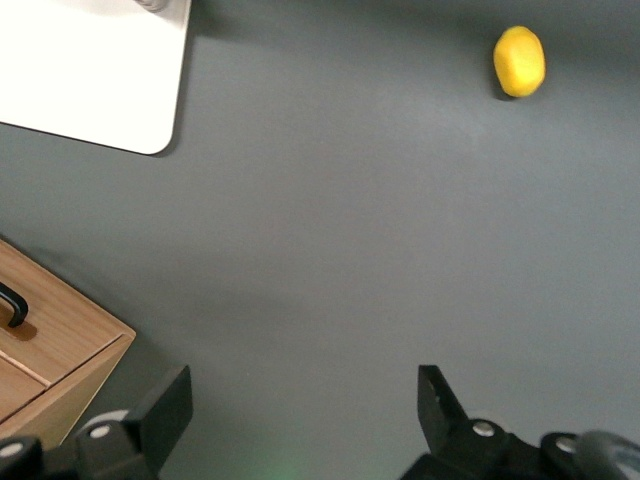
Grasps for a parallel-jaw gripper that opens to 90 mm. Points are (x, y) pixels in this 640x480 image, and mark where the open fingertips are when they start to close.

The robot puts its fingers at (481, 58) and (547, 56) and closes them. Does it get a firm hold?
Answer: Yes

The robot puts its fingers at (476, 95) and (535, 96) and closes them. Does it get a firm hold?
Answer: No

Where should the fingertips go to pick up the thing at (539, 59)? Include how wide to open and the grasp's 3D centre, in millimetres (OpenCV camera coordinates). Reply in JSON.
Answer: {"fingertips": [[481, 72], [547, 53]], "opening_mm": 87, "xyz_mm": [247, -231, 496]}

